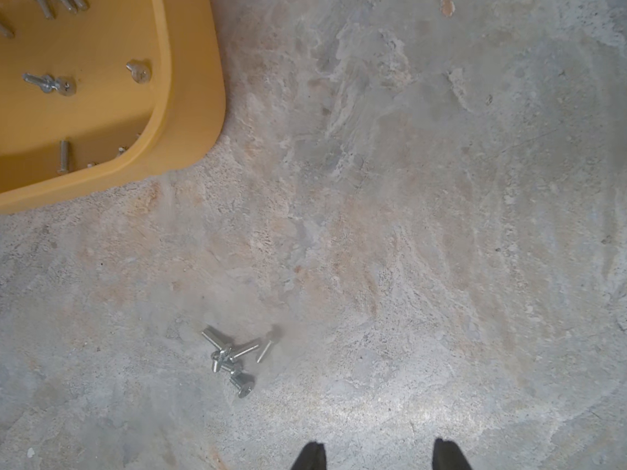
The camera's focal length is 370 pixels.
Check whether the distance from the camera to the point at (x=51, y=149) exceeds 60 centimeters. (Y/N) N
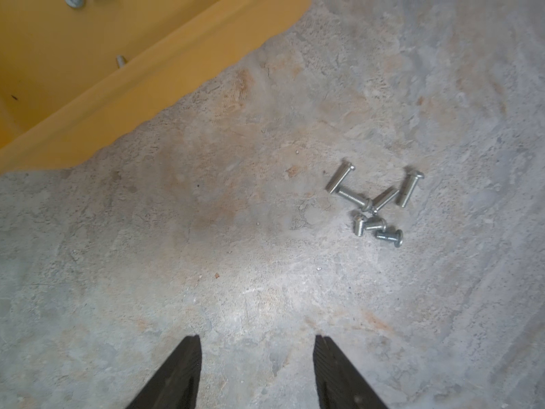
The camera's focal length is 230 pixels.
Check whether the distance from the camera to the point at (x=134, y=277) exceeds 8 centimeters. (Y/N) Y
